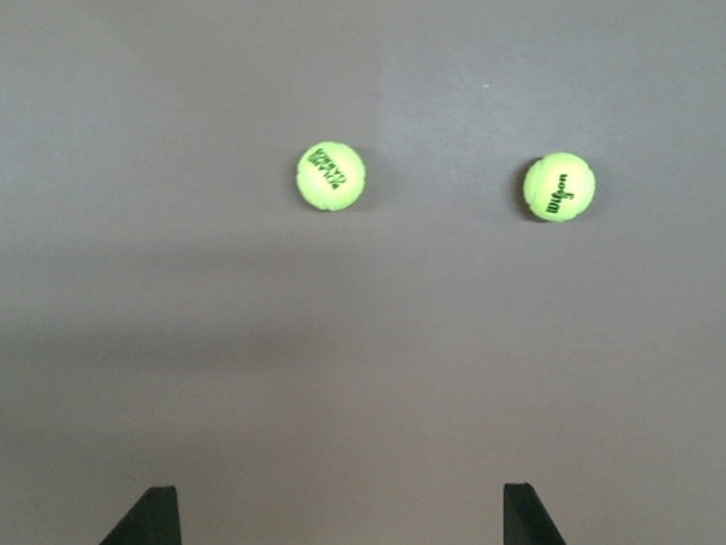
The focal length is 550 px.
Self-check: in my camera frame, up or down to aim at the tennis ball at <333, 169>?
A) up
B) down
A
For alignment with the tennis ball at <333, 169>, what lateral step should the arm take?
A) 3 centimeters to the right
B) 3 centimeters to the left
B
What advance is still needed to bring the fingertips level with the tennis ball at <333, 169>?
A) 39 centimeters
B) 23 centimeters
C) 66 centimeters
A
